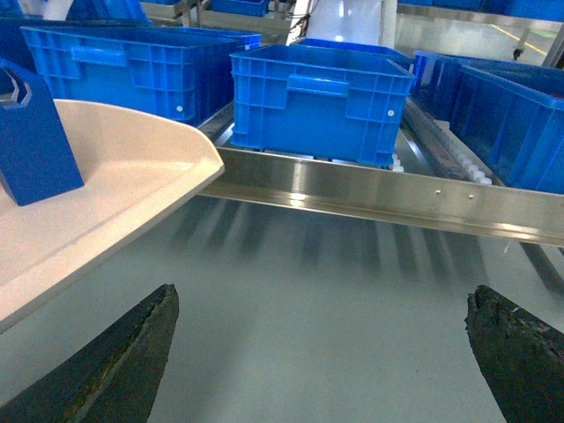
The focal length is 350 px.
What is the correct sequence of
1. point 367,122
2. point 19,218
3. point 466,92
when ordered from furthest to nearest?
1. point 466,92
2. point 367,122
3. point 19,218

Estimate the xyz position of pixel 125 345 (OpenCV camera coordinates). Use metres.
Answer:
(-0.033, 0.026, 0.073)

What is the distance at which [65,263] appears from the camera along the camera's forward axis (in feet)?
0.623

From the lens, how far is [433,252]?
3.331 feet

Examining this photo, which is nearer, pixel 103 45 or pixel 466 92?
pixel 103 45

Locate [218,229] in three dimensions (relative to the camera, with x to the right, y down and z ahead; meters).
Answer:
(-0.194, 0.027, 1.009)

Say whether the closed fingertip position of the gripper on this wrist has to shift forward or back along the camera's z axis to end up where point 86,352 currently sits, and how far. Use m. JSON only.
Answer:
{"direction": "back", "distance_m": 0.029}

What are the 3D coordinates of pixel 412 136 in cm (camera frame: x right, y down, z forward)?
(30.8, -20.6, 86.1)

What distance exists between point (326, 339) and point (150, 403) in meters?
0.720

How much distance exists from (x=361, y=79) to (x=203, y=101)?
36.1cm

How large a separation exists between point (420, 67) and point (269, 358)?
1.065m

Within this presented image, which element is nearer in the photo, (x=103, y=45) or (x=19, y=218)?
(x=19, y=218)

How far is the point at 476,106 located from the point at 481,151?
13.1cm

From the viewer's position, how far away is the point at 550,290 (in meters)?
0.935

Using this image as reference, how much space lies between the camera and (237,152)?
24.33 inches

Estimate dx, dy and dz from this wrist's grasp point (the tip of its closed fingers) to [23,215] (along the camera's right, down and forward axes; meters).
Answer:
(-0.190, -0.026, 0.140)

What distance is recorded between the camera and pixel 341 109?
2.042 ft

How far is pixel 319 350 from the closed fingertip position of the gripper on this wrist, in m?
0.689

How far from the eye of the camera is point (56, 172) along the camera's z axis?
262mm

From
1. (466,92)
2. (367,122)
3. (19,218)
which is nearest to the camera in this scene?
(19,218)

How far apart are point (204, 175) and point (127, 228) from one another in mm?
78

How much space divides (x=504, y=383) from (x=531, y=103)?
2.268 feet

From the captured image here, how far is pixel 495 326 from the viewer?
85mm

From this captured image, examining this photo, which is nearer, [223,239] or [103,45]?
[103,45]

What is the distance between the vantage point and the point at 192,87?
0.706 meters

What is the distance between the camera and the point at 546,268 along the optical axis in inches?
39.59

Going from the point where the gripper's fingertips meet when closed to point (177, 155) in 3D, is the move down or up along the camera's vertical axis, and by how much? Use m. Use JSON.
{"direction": "up", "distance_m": 0.078}
